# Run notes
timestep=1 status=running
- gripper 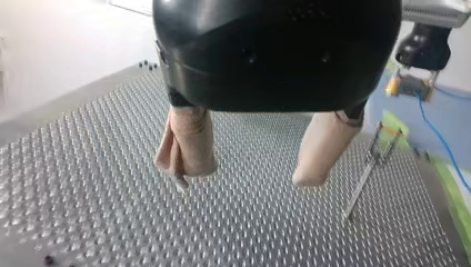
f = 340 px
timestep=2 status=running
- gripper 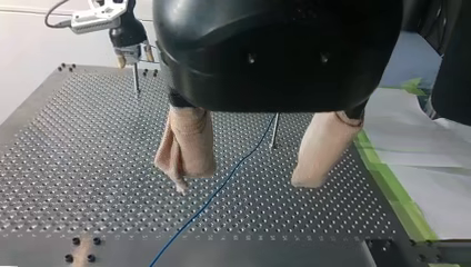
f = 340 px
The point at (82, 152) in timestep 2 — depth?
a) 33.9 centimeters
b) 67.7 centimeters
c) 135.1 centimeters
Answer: b
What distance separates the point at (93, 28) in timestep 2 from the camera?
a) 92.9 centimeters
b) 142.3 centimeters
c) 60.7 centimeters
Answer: c
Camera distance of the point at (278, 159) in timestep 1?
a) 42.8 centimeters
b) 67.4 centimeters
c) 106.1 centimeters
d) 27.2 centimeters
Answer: b
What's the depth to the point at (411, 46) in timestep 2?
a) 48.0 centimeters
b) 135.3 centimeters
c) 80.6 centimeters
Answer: b
